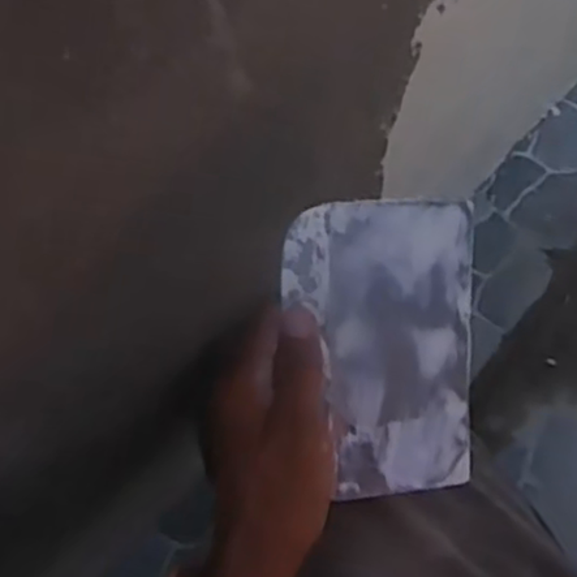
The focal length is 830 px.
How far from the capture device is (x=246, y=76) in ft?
1.189

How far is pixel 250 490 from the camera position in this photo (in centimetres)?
36.3

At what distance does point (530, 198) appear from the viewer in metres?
0.853

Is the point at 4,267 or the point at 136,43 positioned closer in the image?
the point at 136,43

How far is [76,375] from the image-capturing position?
17.41 inches

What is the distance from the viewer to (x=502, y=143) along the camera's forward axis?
2.801 ft

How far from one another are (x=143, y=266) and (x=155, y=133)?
9.2cm

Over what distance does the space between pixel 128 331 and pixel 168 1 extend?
0.209m

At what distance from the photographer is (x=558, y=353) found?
80.2cm

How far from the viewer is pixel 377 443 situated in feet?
1.320

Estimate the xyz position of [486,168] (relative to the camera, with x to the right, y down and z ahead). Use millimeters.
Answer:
(208, -125, 852)

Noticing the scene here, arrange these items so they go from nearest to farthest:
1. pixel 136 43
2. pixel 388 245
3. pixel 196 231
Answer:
pixel 136 43 → pixel 388 245 → pixel 196 231

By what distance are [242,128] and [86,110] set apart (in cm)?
10.5

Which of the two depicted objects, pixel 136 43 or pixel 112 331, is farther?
pixel 112 331

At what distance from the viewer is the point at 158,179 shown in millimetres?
368

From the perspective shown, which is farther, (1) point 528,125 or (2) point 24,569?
(1) point 528,125

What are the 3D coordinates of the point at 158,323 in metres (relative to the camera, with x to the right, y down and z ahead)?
(-0.071, 0.020, 0.476)

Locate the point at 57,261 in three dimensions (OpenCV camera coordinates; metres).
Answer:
(-0.093, -0.011, 0.354)

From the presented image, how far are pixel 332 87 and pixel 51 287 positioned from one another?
175 millimetres

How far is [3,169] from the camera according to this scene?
11.33 inches

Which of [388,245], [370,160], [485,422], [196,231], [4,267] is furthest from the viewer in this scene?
[485,422]

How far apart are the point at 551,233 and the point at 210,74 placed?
58.3 cm

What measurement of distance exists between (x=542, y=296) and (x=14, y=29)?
2.191ft
